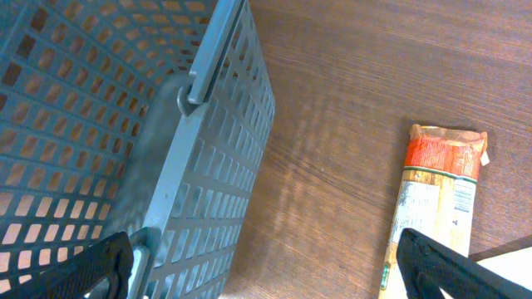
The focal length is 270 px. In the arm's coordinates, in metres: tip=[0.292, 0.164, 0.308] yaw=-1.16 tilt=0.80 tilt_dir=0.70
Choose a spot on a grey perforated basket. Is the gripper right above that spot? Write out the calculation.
Grey perforated basket: at (117, 165)
Spot straight below the gripper: (327, 237)
Error right in the picture ≈ -0.332 m
Error up in the picture ≈ 0.111 m
Picture right, in the arm's axes = (cos(yaw), sin(yaw)) = (cos(-1.16), sin(-1.16)) = (0.399, -0.917)
Picture up, in the arm's axes = (-sin(yaw), cos(yaw)) = (0.917, 0.399)
Move = error right × picture right + error up × picture up = -0.332 × (0.399, -0.917) + 0.111 × (0.917, 0.399) = (-0.031, 0.349) m
Goal = tip + move = (0.292, 0.164) + (-0.031, 0.349) = (0.261, 0.513) m
Distance to move = √((-0.031)² + 0.349²) = 0.350 m
Lined up (within 0.02 m)? 0.350 ≥ 0.02, so no
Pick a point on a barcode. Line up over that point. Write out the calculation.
Barcode: at (464, 187)
Spot straight below the gripper: (327, 237)
Error right in the picture ≈ 0.171 m
Error up in the picture ≈ 0.061 m
Picture right, in the arm's axes = (cos(yaw), sin(yaw)) = (cos(-1.16), sin(-1.16)) = (0.399, -0.917)
Picture up, in the arm's axes = (-sin(yaw), cos(yaw)) = (0.917, 0.399)
Move = error right × picture right + error up × picture up = 0.171 × (0.399, -0.917) + 0.061 × (0.917, 0.399) = (0.124, -0.132) m
Goal = tip + move = (0.292, 0.164) + (0.124, -0.132) = (0.416, 0.032) m
Distance to move = √(0.124² + (-0.132)²) = 0.181 m
Already lined up (within 0.02 m)? 0.181 ≥ 0.02, so no
